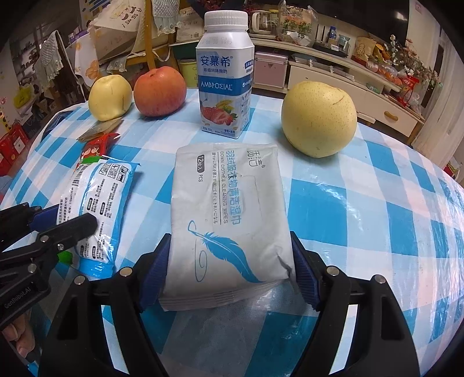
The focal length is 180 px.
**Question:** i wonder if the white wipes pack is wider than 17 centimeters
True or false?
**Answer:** False

